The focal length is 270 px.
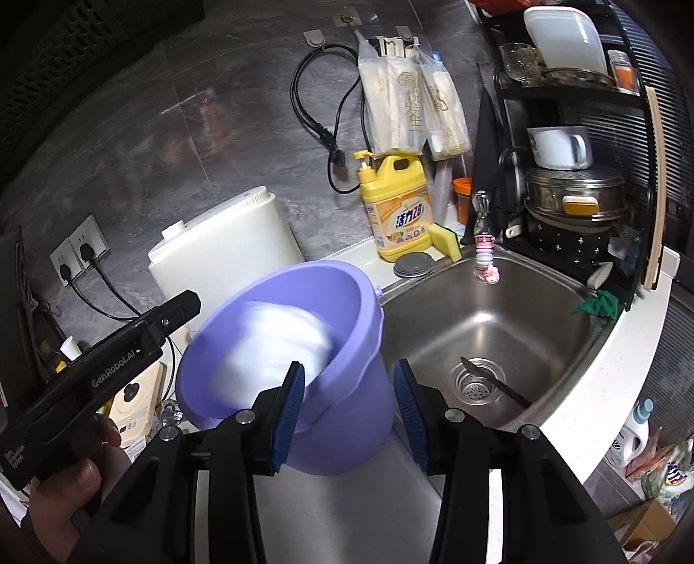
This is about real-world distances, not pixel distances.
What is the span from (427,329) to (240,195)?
432 millimetres

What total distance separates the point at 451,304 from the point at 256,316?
402 millimetres

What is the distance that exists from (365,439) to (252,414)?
0.169m

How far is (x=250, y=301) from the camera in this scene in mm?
288

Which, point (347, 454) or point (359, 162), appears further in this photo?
point (359, 162)

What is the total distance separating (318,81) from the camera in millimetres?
403

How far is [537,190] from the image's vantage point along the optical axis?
37.4 cm

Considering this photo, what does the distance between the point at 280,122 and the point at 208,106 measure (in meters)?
0.149

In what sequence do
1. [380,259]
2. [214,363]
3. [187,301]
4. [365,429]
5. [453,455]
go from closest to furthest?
1. [453,455]
2. [187,301]
3. [365,429]
4. [214,363]
5. [380,259]

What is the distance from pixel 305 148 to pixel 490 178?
394mm

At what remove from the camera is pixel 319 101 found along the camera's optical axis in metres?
0.425

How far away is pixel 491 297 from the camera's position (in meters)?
0.520

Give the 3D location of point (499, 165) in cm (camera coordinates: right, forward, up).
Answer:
(32.7, 45.4, 28.2)

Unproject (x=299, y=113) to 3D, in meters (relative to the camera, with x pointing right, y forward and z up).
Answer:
(-0.093, 0.422, 0.358)

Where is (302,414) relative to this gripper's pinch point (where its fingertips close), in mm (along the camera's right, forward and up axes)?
(-26, 9, -29)

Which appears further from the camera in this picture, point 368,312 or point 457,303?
point 457,303

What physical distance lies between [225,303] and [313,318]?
102 millimetres

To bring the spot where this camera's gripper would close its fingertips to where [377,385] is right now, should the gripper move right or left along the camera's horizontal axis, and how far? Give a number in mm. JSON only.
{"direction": "right", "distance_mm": 23}

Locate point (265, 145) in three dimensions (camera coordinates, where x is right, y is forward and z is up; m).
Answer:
(-0.155, 0.432, 0.289)

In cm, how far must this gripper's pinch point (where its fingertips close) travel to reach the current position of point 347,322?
15.6

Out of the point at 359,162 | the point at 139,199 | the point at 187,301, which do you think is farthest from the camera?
the point at 359,162

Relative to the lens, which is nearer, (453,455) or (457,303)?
(453,455)

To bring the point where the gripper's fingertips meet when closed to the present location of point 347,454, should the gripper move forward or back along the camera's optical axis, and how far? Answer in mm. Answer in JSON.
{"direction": "forward", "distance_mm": 80}

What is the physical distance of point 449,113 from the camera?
16.92 inches

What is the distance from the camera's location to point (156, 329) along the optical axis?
4.84 inches

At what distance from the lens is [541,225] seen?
15.06 inches

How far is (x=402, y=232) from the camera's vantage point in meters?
0.529
